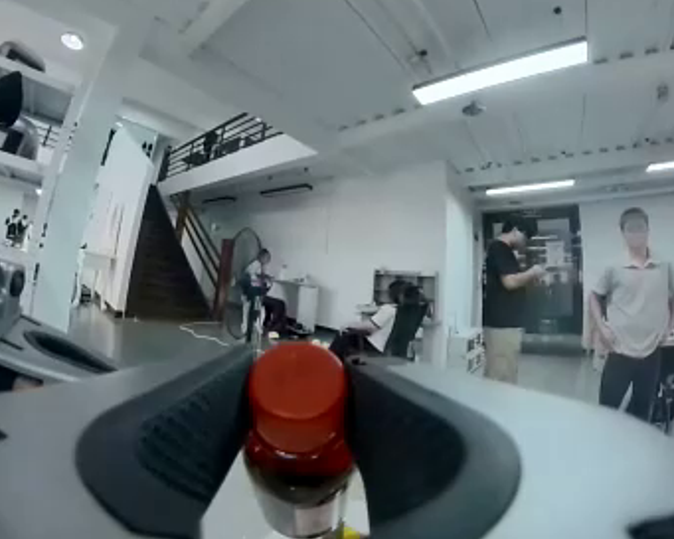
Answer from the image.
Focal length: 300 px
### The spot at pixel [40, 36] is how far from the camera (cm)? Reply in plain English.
Relative to the camera, the spot at pixel [40, 36] sits at a depth of 285.2 centimetres.

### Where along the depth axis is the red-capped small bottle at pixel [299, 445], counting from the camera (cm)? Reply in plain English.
The red-capped small bottle at pixel [299, 445] appears at a camera distance of 9.4 centimetres.

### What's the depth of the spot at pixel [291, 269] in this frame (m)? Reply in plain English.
The spot at pixel [291, 269] sits 5.260 metres from the camera.

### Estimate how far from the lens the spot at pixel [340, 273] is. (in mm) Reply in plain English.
The spot at pixel [340, 273] has a depth from the camera of 4702 millimetres.

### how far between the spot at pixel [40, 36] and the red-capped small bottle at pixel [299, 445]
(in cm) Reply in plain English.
The distance from the spot at pixel [40, 36] to the red-capped small bottle at pixel [299, 445] is 758.1 centimetres.

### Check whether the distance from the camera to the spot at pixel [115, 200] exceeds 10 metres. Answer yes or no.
No

